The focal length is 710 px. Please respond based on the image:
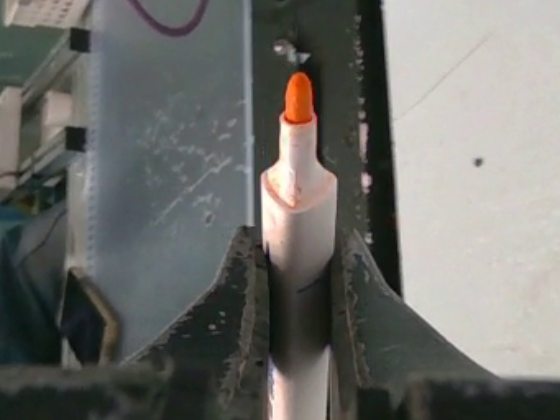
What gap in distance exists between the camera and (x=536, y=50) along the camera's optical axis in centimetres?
29.2

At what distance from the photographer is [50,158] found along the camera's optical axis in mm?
891

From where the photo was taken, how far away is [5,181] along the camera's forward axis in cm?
105.7

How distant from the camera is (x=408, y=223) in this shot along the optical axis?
1.173ft

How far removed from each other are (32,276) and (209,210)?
570mm

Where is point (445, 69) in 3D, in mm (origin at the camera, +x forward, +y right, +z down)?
(339, 81, -69)

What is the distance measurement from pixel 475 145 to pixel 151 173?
0.386 metres

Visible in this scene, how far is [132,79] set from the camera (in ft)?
2.332

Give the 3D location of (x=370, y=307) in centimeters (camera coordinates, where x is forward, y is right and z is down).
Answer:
(10.0, 1.3, 1.3)

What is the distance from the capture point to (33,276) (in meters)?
1.009

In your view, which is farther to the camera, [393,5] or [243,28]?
[243,28]

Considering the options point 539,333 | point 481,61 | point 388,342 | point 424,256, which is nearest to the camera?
point 388,342

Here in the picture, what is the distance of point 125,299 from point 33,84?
44.8 centimetres

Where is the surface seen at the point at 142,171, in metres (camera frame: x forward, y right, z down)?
(0.669, -0.128, -0.037)

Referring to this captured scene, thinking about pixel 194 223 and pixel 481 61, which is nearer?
pixel 481 61

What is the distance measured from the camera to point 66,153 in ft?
2.766

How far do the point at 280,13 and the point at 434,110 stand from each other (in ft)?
0.552

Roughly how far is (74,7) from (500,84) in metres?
0.672

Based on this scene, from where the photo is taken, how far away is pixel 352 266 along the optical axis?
4.61 inches

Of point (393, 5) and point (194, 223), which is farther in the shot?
point (194, 223)

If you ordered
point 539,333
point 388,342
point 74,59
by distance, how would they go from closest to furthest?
point 388,342 → point 539,333 → point 74,59

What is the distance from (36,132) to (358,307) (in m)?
0.984

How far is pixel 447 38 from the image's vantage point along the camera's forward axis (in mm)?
339
